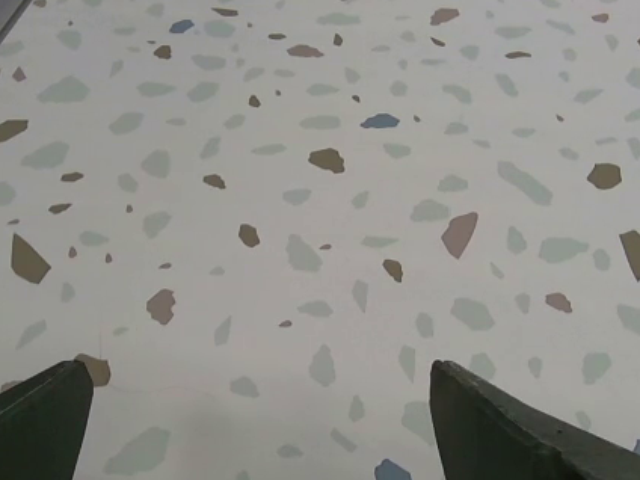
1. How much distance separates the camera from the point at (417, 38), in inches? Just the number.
13.8
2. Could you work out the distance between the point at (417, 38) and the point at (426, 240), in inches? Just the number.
5.8
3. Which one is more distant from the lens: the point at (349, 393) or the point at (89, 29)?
point at (89, 29)
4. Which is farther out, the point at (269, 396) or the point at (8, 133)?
point at (8, 133)
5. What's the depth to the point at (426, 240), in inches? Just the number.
10.2
